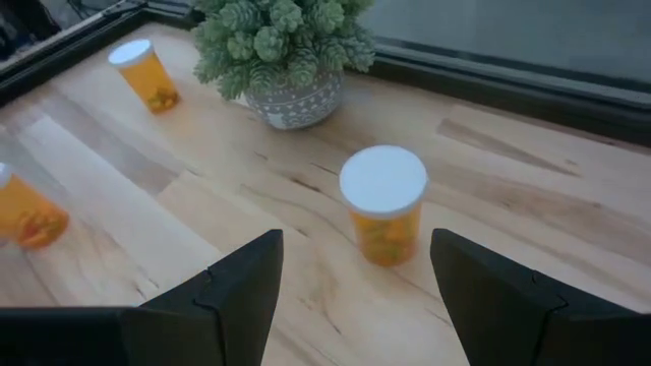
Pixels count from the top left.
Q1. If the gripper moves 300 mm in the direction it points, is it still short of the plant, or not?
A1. no

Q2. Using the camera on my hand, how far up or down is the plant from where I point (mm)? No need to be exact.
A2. 63 mm up

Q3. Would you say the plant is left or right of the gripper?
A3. left

